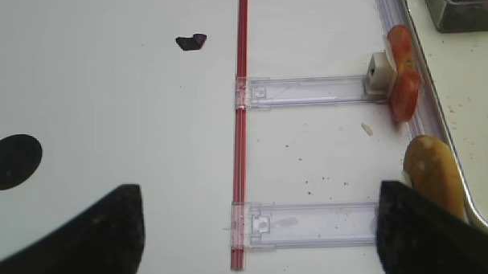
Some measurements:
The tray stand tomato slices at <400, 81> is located 26.7 cm from the end effector's fingertips.
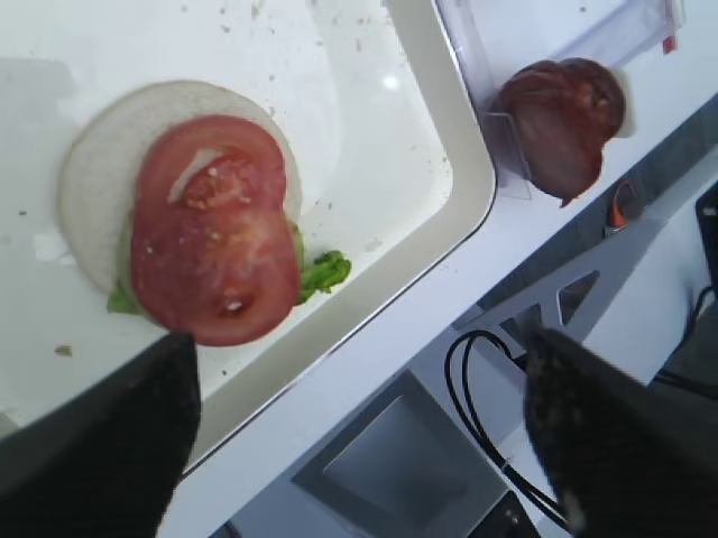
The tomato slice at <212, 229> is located 11.6 cm from the end effector's fingertips.
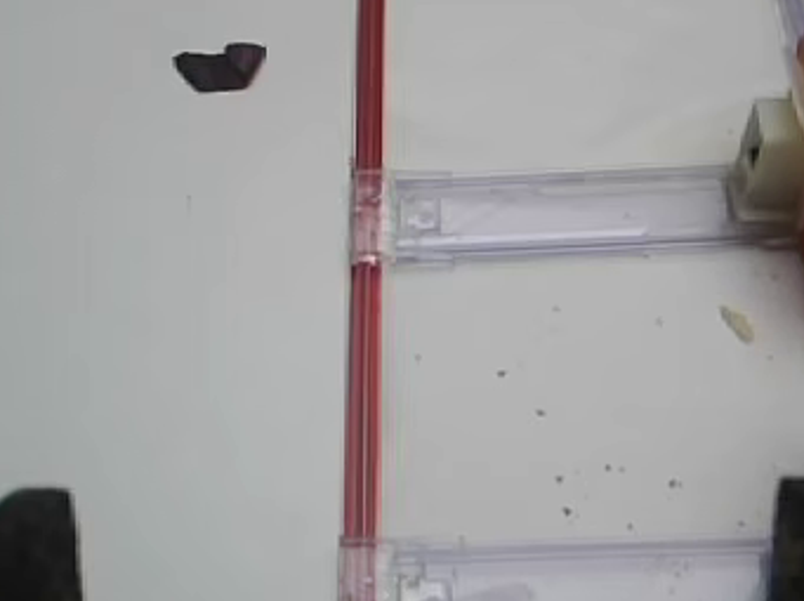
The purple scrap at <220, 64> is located 36.6 cm from the end effector's fingertips.
